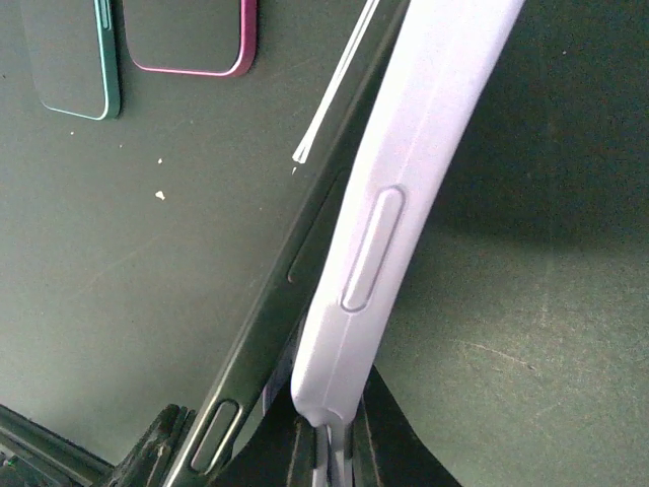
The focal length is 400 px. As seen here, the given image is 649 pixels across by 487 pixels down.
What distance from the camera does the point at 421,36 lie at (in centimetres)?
5.0

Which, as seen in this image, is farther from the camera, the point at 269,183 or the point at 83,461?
the point at 83,461

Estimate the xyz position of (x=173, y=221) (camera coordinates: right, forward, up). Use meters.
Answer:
(-0.076, 0.205, 0.012)

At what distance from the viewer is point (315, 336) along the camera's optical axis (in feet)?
0.201

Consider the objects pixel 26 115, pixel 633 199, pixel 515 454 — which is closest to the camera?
pixel 633 199

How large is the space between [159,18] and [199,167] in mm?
63

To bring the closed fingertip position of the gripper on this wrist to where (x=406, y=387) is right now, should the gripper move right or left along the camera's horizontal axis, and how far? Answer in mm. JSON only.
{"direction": "right", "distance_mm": 31}

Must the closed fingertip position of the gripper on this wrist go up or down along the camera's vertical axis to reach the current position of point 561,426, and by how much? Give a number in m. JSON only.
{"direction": "down", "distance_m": 0.027}

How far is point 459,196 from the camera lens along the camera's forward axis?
0.127 metres

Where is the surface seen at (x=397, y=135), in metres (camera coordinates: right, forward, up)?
(0.010, 0.052, 0.014)

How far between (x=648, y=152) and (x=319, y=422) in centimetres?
10.4

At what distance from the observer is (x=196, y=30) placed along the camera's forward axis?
6.12 inches

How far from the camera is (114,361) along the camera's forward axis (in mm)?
284

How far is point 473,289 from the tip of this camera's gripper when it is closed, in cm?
6.4

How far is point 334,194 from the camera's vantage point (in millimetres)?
64

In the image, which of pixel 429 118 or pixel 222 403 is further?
pixel 222 403

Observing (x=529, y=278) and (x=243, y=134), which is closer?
(x=529, y=278)

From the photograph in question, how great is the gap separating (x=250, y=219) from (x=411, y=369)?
0.092 metres

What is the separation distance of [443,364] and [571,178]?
77mm

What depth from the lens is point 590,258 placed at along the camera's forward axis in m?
0.113

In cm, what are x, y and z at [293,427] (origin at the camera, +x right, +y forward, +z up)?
(-0.4, 6.3, -2.9)

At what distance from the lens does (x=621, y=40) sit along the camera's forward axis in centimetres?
9.6

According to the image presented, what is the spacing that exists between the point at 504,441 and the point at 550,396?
0.088ft

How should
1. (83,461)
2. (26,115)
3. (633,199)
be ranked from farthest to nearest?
(83,461)
(26,115)
(633,199)

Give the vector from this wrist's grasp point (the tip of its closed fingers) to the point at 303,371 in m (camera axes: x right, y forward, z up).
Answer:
(-0.005, -0.032, 0.013)

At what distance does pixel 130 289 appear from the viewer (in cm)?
24.5

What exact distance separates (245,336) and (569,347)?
104 mm
